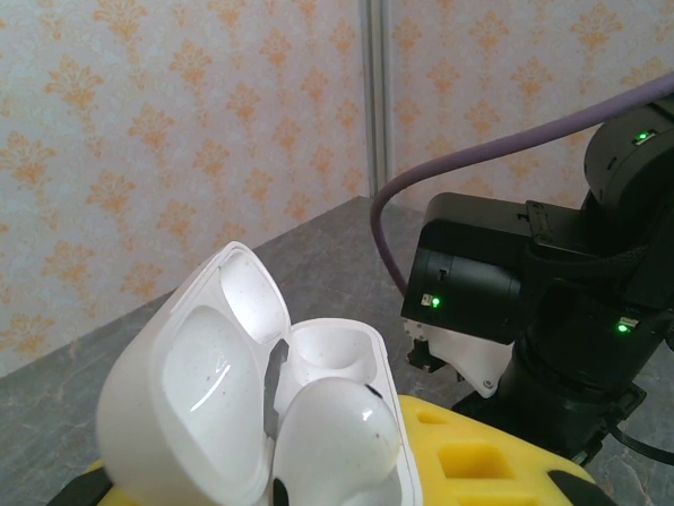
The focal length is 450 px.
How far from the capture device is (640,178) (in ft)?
0.549

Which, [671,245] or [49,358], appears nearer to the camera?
[671,245]

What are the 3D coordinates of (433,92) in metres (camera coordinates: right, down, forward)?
(0.161, -0.268, 0.745)

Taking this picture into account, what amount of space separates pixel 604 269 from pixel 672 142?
5.3 cm

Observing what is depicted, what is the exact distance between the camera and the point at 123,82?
505 mm

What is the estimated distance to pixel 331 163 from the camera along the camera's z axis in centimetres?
79.8

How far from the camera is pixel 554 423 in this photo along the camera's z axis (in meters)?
0.241

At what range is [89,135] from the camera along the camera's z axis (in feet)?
1.622

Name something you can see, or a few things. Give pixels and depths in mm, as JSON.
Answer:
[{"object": "white charging case", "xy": [209, 406], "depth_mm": 58}]

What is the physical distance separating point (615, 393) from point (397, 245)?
47.5cm

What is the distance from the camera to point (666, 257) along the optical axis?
0.547 ft

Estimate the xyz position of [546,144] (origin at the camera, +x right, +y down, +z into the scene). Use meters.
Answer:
(0.309, -0.160, 0.659)

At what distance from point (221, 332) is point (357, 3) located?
793mm

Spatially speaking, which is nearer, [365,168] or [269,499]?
[269,499]

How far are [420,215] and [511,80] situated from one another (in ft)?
0.818

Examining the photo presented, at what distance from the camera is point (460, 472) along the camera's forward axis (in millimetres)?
72

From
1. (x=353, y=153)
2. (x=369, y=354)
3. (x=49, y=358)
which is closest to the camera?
(x=369, y=354)

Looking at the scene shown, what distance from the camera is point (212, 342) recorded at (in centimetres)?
6.6
